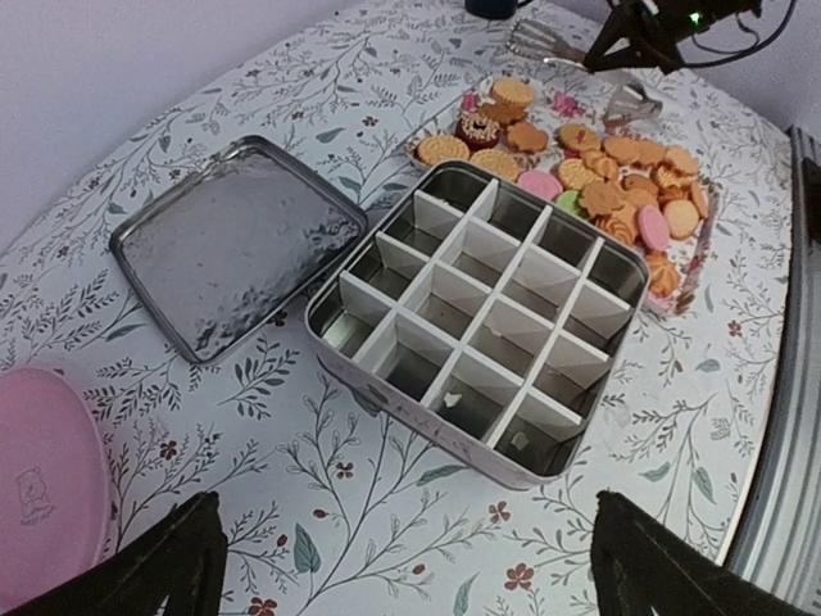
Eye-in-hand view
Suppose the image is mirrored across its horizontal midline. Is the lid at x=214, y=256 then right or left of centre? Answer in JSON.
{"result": "left"}
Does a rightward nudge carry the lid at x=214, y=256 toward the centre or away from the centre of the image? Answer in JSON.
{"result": "toward the centre"}
